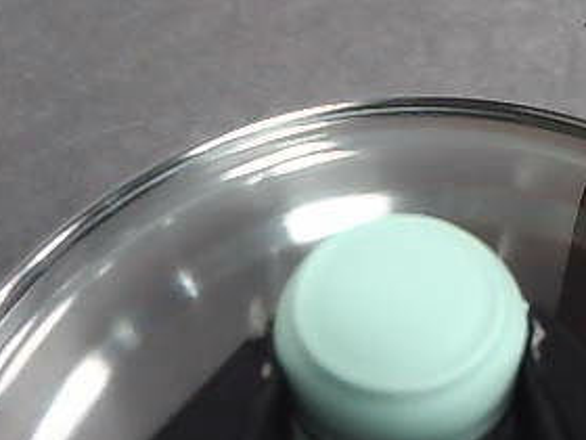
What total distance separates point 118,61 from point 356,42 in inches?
4.38

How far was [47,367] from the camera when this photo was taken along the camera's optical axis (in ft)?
0.58

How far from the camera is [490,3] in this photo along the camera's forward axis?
0.45 meters

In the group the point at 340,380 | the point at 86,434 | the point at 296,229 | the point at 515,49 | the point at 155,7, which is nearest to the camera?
the point at 340,380

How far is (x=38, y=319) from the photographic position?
0.18m

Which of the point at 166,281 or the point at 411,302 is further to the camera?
the point at 166,281

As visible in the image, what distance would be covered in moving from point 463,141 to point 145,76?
0.27m

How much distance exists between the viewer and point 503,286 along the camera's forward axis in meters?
0.11

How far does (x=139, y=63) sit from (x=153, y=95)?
24 mm

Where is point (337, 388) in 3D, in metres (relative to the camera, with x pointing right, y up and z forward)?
(0.005, -0.018, 0.102)

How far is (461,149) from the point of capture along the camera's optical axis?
196 mm

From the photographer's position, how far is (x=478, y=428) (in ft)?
0.34

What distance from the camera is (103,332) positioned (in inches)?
7.14

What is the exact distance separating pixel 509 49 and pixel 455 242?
13.33 inches

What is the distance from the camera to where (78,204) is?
394mm

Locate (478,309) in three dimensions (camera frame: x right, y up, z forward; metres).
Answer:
(0.021, -0.010, 0.106)

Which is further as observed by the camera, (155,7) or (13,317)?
(155,7)
